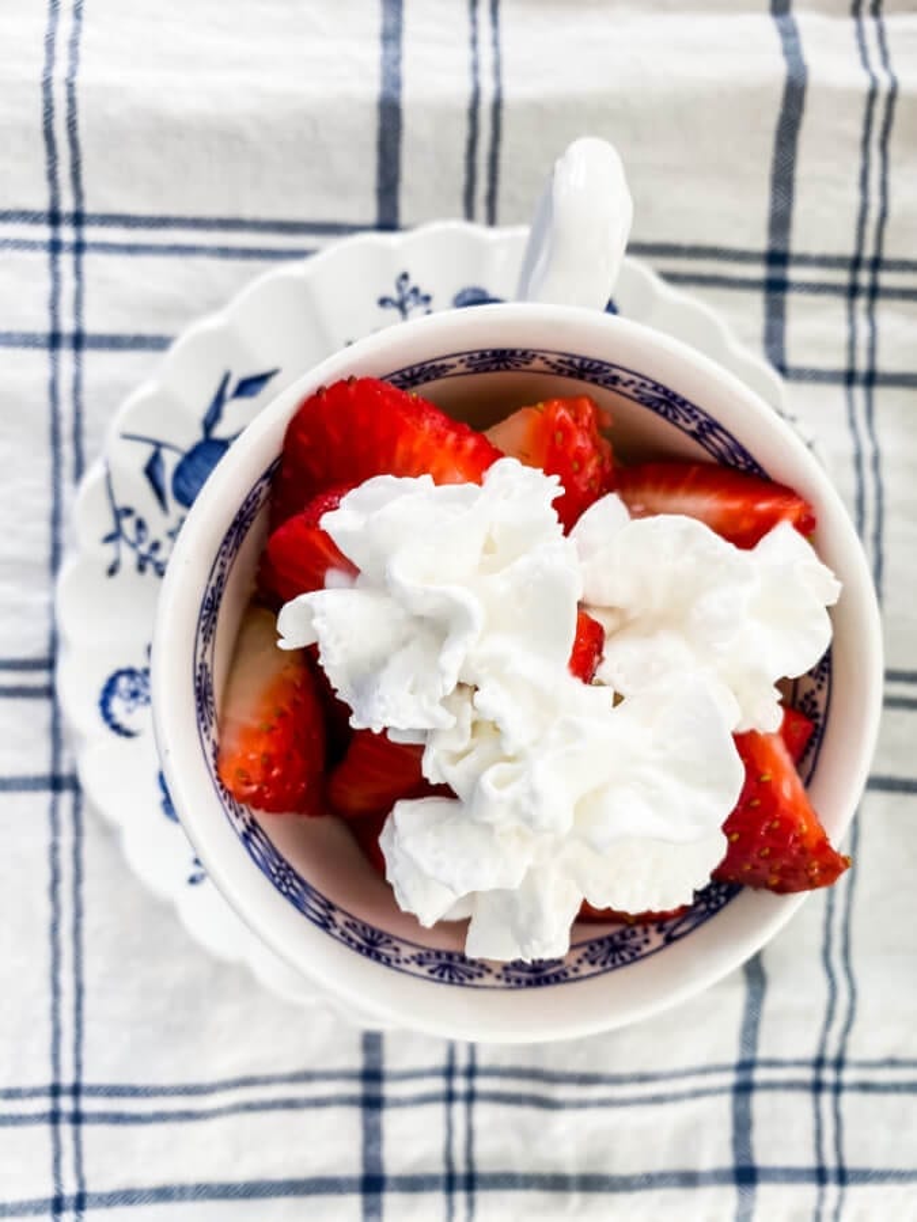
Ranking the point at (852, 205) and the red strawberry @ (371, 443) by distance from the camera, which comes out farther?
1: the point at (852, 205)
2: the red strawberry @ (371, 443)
1: the point at (852, 205)
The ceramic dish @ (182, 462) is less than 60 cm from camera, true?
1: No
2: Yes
2: Yes
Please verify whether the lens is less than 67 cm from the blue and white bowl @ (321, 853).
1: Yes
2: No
1: Yes
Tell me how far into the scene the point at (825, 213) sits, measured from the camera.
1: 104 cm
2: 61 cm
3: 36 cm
3: 36 cm
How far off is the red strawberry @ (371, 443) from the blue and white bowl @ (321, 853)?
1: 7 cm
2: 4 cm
1: 7 cm
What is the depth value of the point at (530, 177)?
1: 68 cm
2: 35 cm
2: 35 cm
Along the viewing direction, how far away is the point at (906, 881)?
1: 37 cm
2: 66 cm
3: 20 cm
1: 37 cm
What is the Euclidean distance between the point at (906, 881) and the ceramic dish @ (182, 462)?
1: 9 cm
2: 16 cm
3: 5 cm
2: 16 cm
